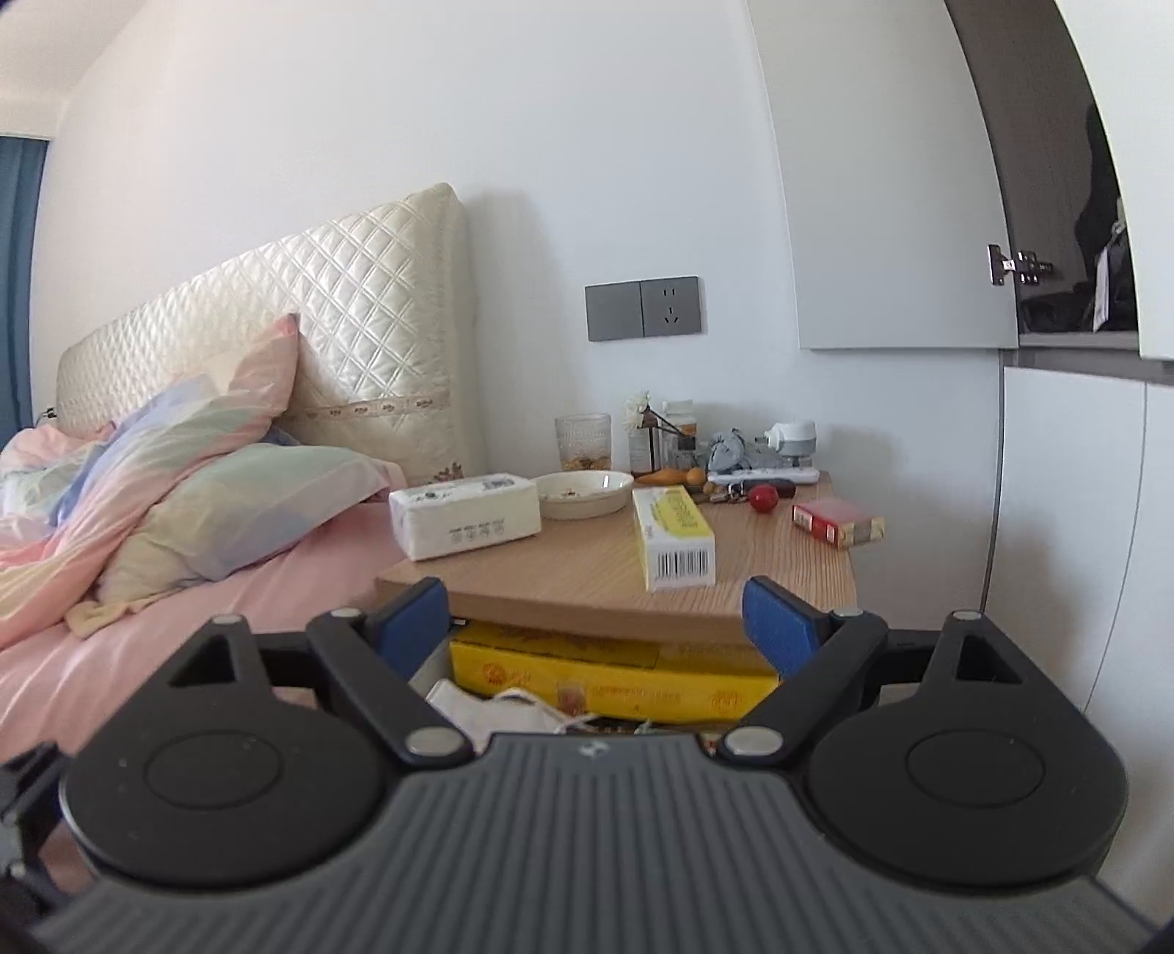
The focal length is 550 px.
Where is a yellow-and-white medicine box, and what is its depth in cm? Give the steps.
Location: (672, 536)
Opposite edges: (640, 541), (713, 533)
Size in pixels = sqrt((713 - 640)**2 + (541 - 533)**2) = 73 px
True size ~ 5.5 cm
Distance from the camera = focal length * true size / size in pixels = 550 * 5.5 / 73 = 41.4 cm
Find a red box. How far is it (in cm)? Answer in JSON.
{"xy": [837, 522], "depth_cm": 44.9}
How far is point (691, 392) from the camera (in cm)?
81.8
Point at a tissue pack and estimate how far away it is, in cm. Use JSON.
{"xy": [463, 514], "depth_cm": 51.3}
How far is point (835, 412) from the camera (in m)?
0.762
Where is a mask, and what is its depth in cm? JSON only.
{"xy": [485, 709], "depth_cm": 40.0}
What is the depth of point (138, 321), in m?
1.026
